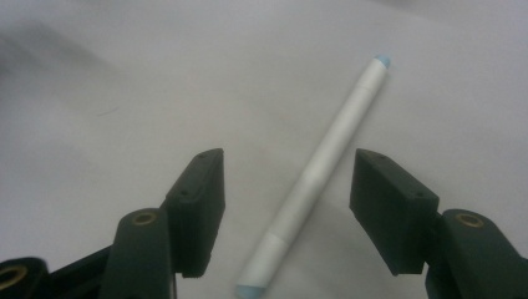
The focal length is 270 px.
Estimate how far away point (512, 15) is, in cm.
17.1
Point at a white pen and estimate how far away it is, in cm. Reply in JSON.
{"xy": [263, 264], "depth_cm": 12.4}
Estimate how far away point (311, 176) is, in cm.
14.0
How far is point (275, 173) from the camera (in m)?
0.14
